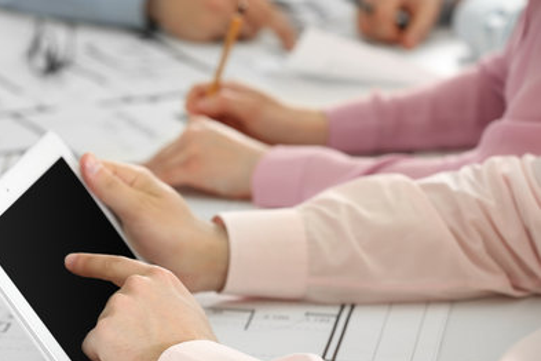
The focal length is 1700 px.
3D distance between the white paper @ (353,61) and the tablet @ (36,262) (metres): 0.70
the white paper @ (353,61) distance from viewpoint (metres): 1.83
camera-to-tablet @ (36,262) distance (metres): 1.22
